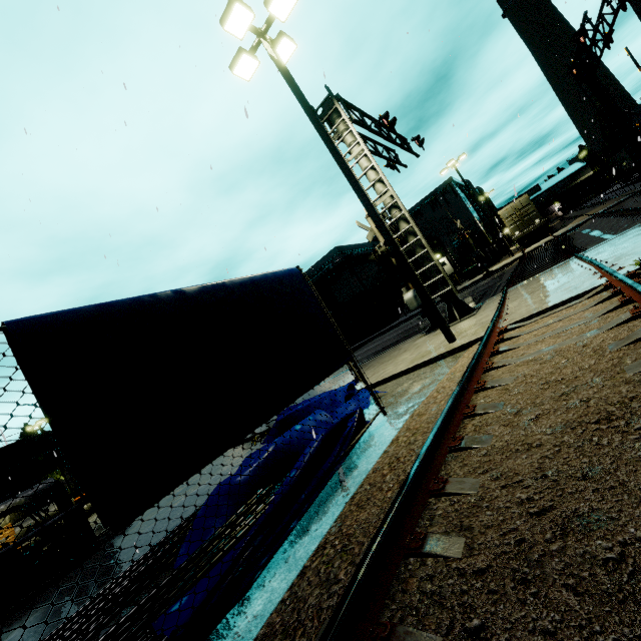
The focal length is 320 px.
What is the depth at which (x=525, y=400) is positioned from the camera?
332 centimetres

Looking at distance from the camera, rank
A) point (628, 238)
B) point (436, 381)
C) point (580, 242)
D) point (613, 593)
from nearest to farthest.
point (613, 593)
point (436, 381)
point (628, 238)
point (580, 242)

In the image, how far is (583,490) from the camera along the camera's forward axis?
189 centimetres

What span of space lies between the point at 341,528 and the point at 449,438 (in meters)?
1.39

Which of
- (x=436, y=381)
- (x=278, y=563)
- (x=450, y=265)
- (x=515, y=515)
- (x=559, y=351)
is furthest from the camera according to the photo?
(x=450, y=265)

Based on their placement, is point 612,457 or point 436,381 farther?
point 436,381

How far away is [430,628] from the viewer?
5.31ft

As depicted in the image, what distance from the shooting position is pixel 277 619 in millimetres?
2420

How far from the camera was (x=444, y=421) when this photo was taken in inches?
133

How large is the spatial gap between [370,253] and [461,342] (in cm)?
3370

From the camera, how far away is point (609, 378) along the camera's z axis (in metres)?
2.86

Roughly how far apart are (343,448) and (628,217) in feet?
48.8

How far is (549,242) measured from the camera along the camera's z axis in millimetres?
22375

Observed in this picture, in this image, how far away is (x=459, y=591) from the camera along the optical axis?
1722mm

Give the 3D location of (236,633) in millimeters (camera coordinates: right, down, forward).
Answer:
(-690, 2581, 2643)

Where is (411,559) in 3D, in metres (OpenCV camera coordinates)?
(0.59, 1.57, 2.10)

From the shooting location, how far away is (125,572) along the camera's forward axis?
5.24 metres

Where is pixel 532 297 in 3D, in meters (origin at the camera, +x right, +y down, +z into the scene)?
(5.12, -0.55, 7.75)

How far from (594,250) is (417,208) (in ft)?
179

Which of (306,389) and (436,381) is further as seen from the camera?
(436,381)

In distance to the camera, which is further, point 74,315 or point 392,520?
point 74,315

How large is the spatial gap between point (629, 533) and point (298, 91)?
33.5ft

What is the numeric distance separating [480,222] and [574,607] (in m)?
68.8
